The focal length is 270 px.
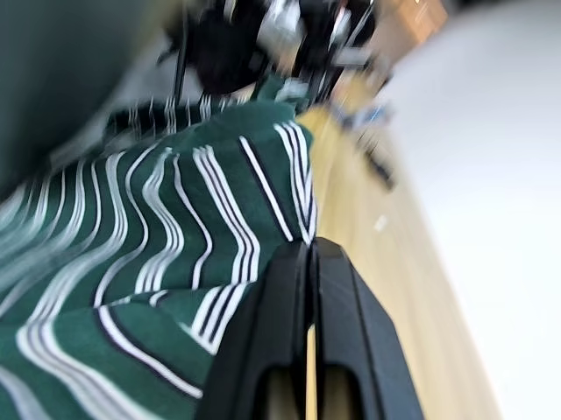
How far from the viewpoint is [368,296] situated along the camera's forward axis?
6.8cm

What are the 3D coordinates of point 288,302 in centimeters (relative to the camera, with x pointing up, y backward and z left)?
(-1.9, -6.6, -0.1)

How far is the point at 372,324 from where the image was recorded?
0.062m

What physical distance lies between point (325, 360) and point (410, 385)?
0.018 meters

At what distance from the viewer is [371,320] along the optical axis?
63 millimetres

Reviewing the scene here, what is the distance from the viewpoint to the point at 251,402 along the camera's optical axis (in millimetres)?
52

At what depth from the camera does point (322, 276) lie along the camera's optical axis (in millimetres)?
72

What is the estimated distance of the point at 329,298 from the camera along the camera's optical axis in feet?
0.216

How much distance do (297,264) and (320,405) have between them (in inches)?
1.32

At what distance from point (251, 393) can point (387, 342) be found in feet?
0.103

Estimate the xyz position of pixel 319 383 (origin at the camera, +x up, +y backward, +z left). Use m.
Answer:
(-0.033, -0.056, -0.007)

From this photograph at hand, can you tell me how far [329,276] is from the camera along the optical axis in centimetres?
7.1

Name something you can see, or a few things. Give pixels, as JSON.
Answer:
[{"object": "cloth", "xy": [158, 236]}]

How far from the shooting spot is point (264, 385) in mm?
55
